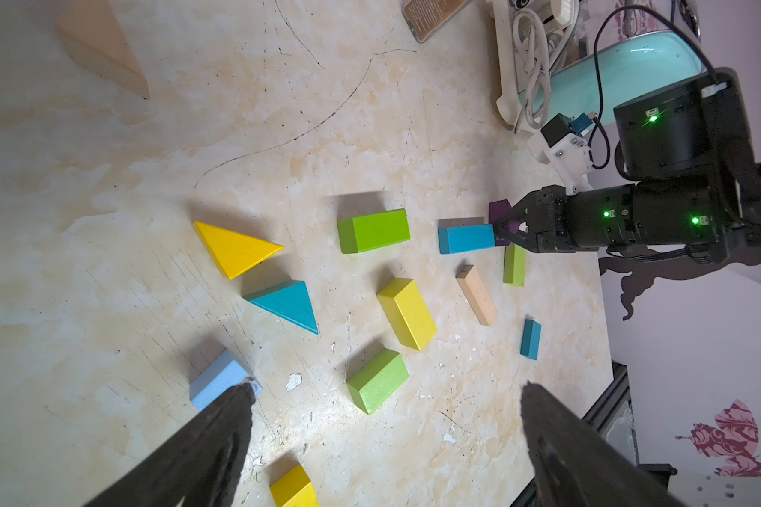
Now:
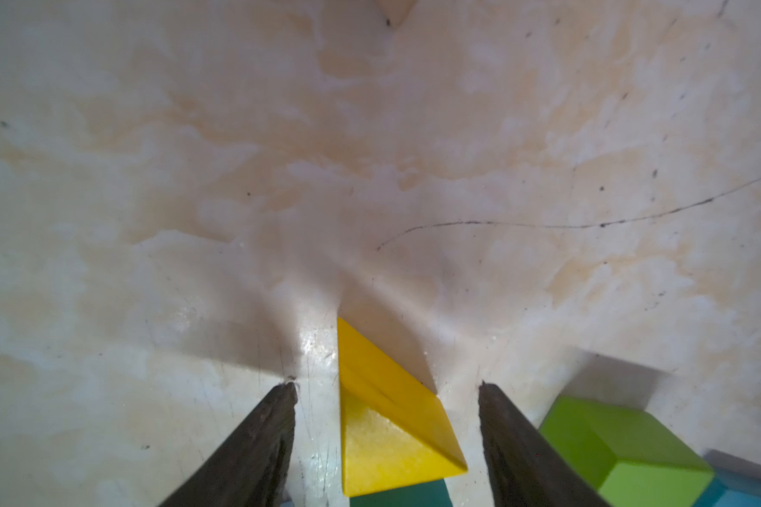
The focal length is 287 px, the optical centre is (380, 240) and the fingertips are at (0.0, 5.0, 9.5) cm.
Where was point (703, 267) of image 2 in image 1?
[355, 139]
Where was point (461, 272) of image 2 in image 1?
[243, 182]
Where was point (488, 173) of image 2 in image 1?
[226, 137]
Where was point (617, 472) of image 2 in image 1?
[356, 224]
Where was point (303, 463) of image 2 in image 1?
[221, 320]
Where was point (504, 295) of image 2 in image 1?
[272, 185]
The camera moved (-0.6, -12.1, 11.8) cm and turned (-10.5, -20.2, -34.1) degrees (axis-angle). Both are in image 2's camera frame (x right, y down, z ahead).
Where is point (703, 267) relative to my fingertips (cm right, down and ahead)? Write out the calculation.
In image 1: (355, 139)
Lens distortion: small, but non-square pixels can throw off triangulation
Depth by eye ≈ 12.6 cm
Right of the camera = (x − centre x) × depth / focal length = (703 − 380) × 12.6 / 287 = 14.2 cm
Down from the camera = (y − centre y) × depth / focal length = (267 − 240) × 12.6 / 287 = 1.2 cm
Offset = (right, down, depth) − fingertips = (14.2, 1.2, 12.6) − (0.0, 5.0, 9.5) = (14.2, -3.8, 3.1) cm
Between the fingers? no
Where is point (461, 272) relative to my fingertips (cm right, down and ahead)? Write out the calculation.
In image 1: (243, 182)
Lens distortion: small
Without the rotation = (243, 182) rotated by (10.5, 20.2, 34.1) degrees = (412, 94)
Disparity in y = 94 − 272 = -178 px
Pixels from centre = 94 − 240 = -146 px
Depth = (focal length × move down − pixels from centre × move ahead) / disparity = (287 × (-12.1) − (-146) × 11.8) / (-178) = (-3472.7 − (-1722.8)) / (-178) = -1749.9 / (-178) = 9.8 cm
Right of the camera = (x − centre x) × depth / focal length = (461 − 380) × 9.8 / 287 = 2.8 cm
Down from the camera = (y − centre y) × depth / focal length = (272 − 240) × 9.8 / 287 = 1.1 cm
Offset = (right, down, depth) − fingertips = (2.8, 1.1, 9.8) − (0.0, 5.0, 9.5) = (2.8, -3.9, 0.3) cm
Between the fingers? no
